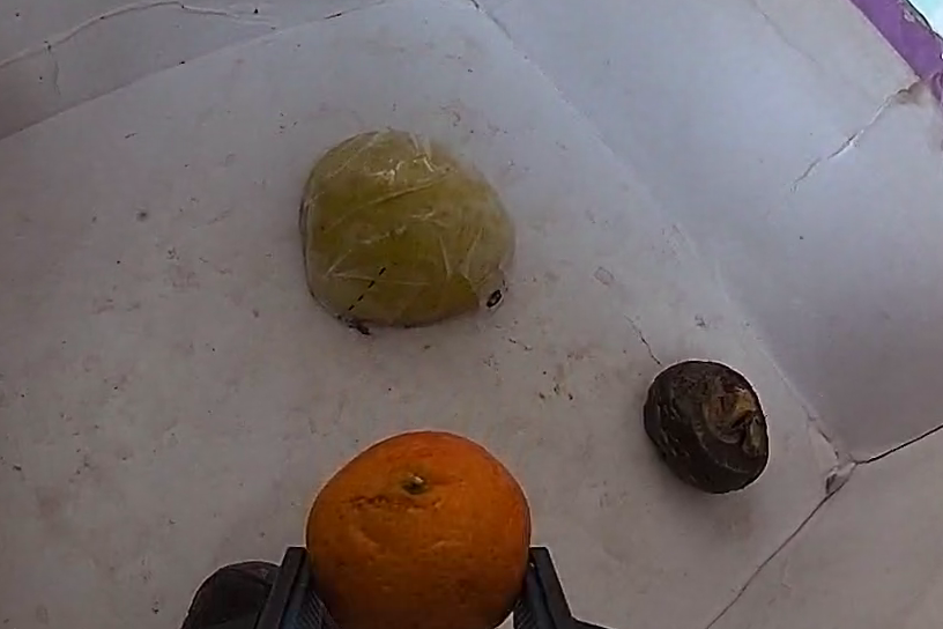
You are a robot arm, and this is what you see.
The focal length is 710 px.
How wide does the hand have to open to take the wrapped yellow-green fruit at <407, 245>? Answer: Roughly 6 centimeters.
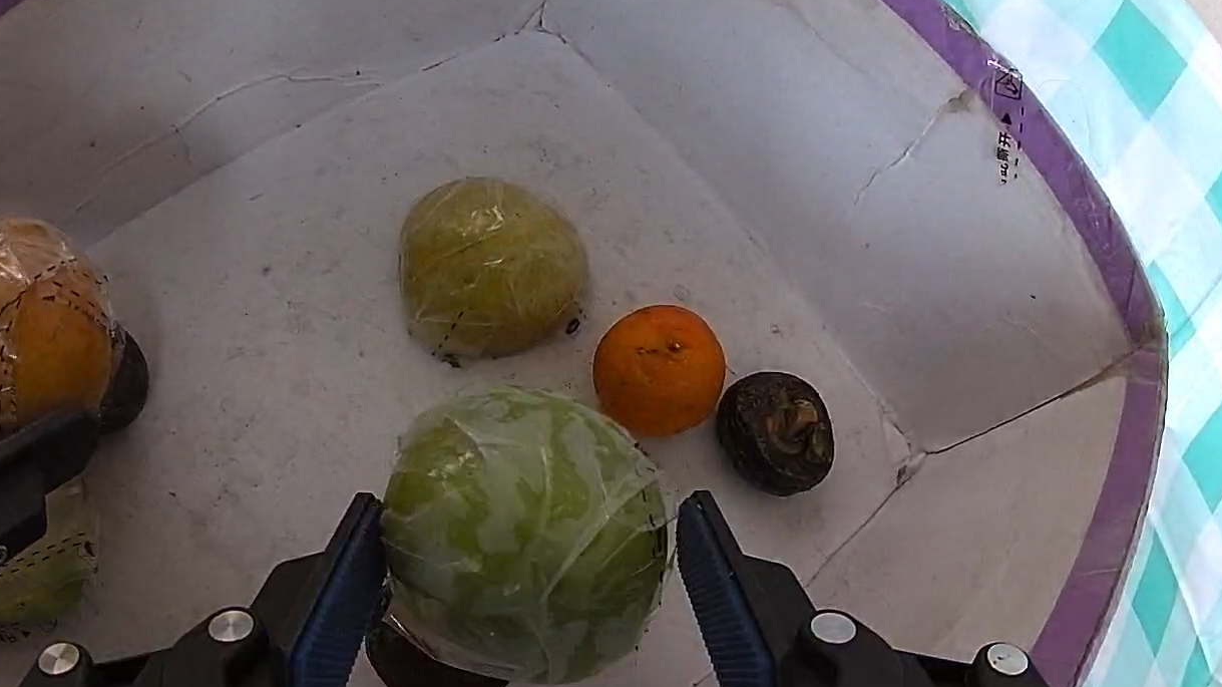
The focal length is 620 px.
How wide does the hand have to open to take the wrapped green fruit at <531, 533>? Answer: Roughly 5 centimeters.
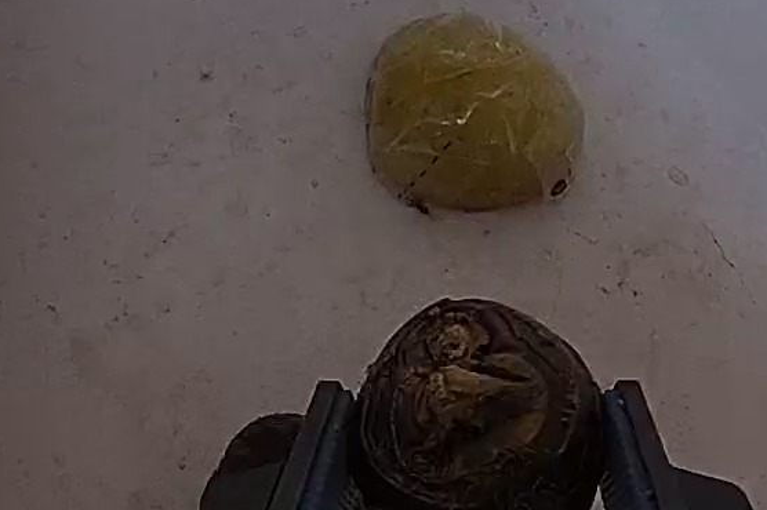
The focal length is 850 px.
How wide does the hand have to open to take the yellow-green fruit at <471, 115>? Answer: Roughly 6 centimeters.
